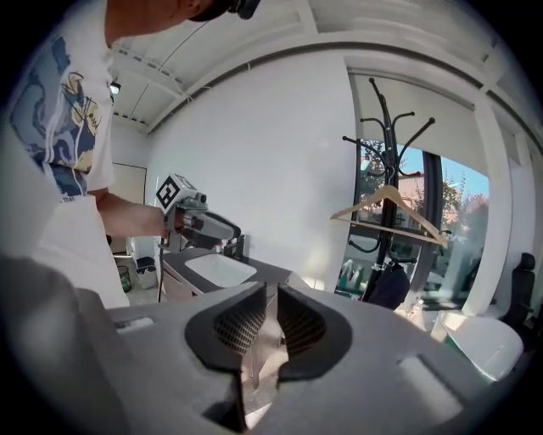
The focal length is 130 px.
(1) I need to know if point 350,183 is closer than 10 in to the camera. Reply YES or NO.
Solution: NO.
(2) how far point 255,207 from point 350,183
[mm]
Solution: 631 mm.
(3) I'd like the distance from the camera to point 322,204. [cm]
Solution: 72.1 cm.
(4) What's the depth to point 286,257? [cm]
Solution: 82.2 cm.
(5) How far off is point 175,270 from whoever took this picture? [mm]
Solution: 588 mm.
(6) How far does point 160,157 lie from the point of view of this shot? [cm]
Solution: 172.2 cm.
